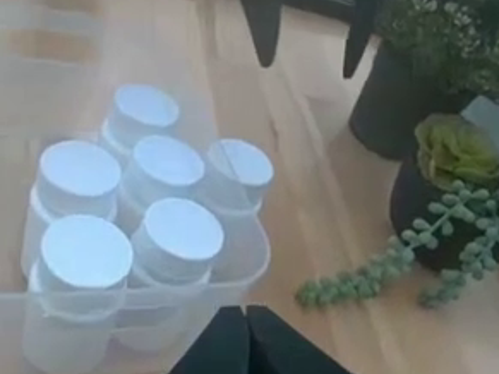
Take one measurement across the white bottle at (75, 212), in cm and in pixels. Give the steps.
Actual size ≈ 3.7 cm
Endpoints: (29, 205), (114, 218)
Size in the image = √((114 − 29)² + (218 − 205)²) = 86 px
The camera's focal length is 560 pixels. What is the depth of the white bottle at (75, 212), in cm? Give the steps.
Depth = focal length × actual size / size in the image = 560 × 3.7 / 86 = 24.1 cm
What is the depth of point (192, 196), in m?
0.263
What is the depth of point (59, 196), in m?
0.233
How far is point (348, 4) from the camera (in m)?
0.656
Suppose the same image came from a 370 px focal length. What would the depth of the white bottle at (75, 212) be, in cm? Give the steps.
Depth = focal length × actual size / size in the image = 370 × 3.7 / 86 = 15.9 cm
